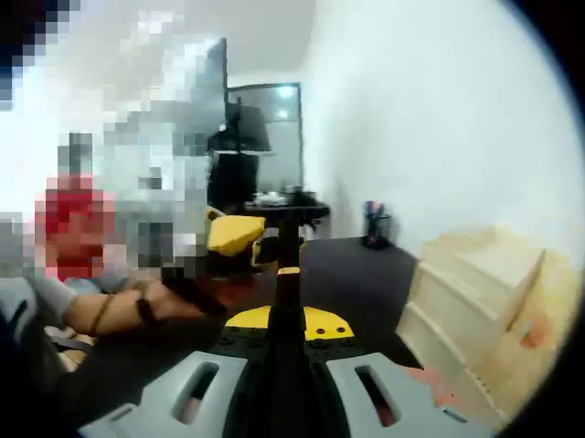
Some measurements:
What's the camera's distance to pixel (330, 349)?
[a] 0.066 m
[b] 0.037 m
a
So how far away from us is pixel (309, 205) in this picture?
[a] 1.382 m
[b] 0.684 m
a
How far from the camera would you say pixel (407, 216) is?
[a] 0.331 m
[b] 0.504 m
b
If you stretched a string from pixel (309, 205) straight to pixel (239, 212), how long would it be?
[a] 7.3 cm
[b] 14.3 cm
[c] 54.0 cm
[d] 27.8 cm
c
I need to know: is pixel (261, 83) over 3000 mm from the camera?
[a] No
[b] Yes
a
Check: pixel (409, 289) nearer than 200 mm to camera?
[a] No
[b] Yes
a
